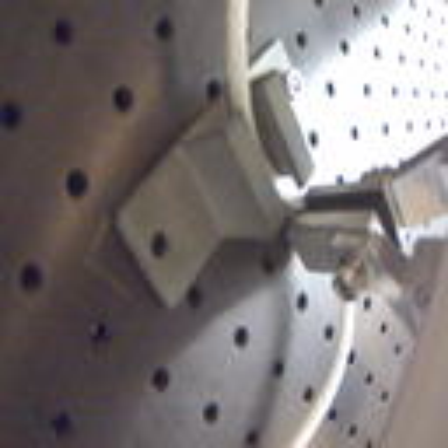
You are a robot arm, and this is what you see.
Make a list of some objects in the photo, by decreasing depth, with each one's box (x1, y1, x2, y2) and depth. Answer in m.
- metal screw: [287, 66, 304, 98], 0.143 m
- gray metal bracket: [116, 98, 287, 308], 0.111 m
- gray metal block: [252, 74, 315, 186], 0.111 m
- perforated metal panel: [0, 0, 448, 448], 0.102 m

